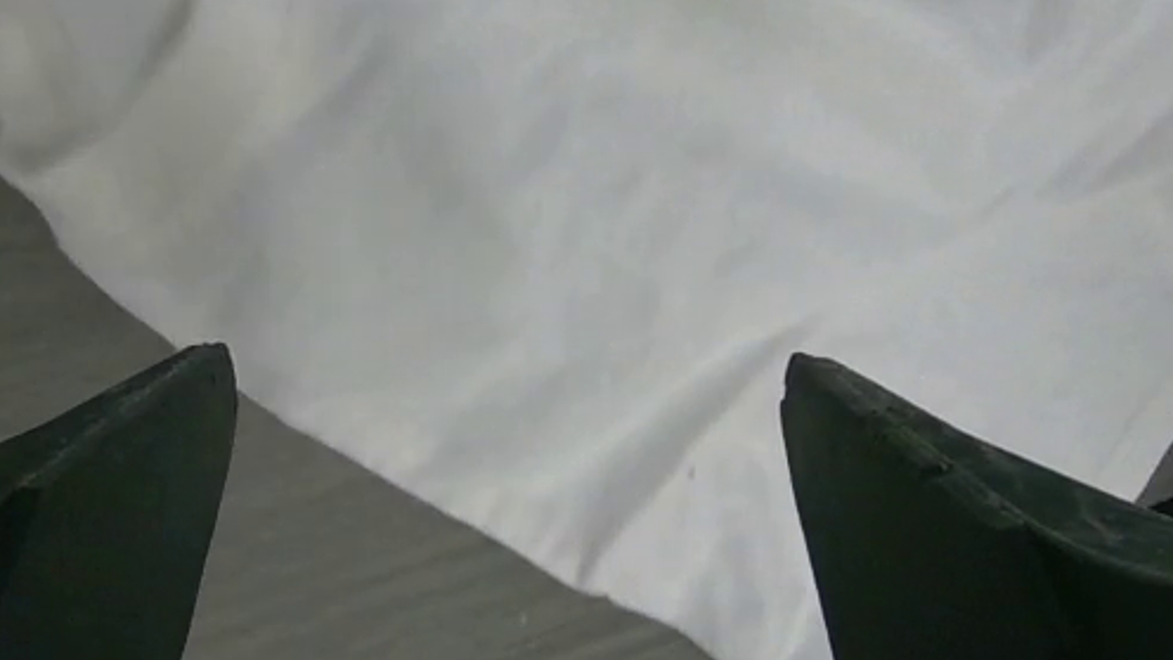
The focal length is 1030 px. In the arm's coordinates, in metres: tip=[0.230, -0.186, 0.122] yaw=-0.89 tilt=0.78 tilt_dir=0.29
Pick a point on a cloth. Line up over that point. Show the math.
Cloth: at (519, 121)
Where the gripper would land: (352, 259)
Offset right in the image ~ 0.042 m
Offset up in the image ~ 0.033 m
Image right, in the arm's axes = (cos(yaw), sin(yaw)) = (cos(-0.89), sin(-0.89)) = (0.629, -0.777)
Image up, in the arm's axes = (-sin(yaw), cos(yaw)) = (0.777, 0.629)
Move = offset right * image right + offset up * image up = 0.042 * (0.629, -0.777) + 0.033 * (0.777, 0.629) = (0.052, -0.012) m
Goal = tip + move = (0.230, -0.186) + (0.052, -0.012) = (0.282, -0.198) m
Distance to move = sqrt(0.052**2 + (-0.012)**2) = 0.053 m
Lined up to begin with (within 0.02 m)? 0.053 >= 0.02, so no
